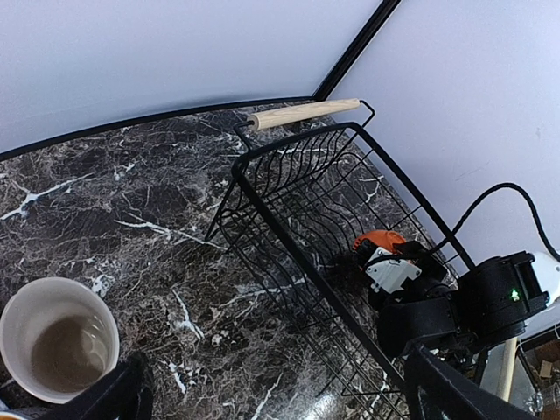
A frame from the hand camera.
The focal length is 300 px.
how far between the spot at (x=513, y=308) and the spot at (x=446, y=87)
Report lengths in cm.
62.8
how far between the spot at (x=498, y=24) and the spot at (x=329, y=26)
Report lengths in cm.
42.5
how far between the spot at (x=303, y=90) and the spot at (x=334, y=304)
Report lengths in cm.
70.7
